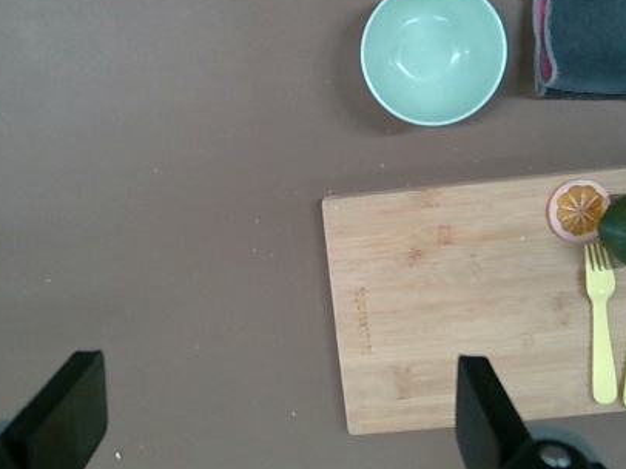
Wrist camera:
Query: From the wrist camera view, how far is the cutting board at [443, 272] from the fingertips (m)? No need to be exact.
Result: 0.42 m
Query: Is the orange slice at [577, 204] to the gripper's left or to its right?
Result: right
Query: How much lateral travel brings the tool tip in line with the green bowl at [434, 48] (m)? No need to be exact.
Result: right by 0.11 m
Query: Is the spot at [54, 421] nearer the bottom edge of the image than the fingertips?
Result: yep
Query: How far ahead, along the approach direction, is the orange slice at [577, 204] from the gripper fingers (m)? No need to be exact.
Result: 0.37 m
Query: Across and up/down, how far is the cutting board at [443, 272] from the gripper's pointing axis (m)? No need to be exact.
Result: right by 0.12 m, down by 0.10 m
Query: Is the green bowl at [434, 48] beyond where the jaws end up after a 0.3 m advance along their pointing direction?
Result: yep
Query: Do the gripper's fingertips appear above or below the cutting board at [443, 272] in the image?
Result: below
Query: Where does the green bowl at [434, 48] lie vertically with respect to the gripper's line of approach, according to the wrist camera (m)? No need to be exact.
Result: up by 0.11 m
